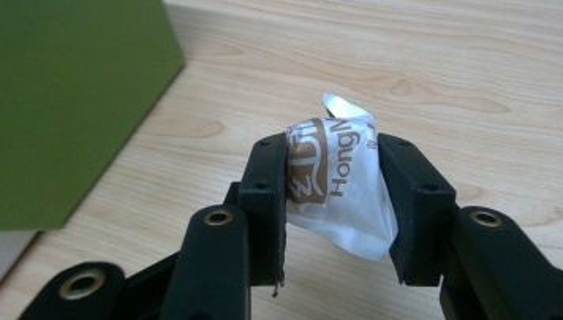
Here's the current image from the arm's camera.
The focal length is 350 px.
For this image, determine the depth of the point at 532,203. Give it in millimetres. Answer in a sentence.
From the lens, the point at 532,203 is about 150 mm away.
which one closer to camera, the white-and-brown sachet at 334,186 or the point at 144,29? Answer in a sentence.
Measured from the camera, the closer of the white-and-brown sachet at 334,186 and the point at 144,29 is the white-and-brown sachet at 334,186.
Distance of the point at 143,219 from the lens? Give it in millimetres. Answer in a sentence.
The distance from the camera to the point at 143,219 is 162 mm.
Range to the point at 79,251? Give it in millimetres. Answer in a sentence.
The point at 79,251 appears at a camera distance of 156 mm.
How far is the point at 435,34 from me, looking through this camera? Give it in millimetres. Answer in a sentence.
The distance between the lens and the point at 435,34 is 223 mm.
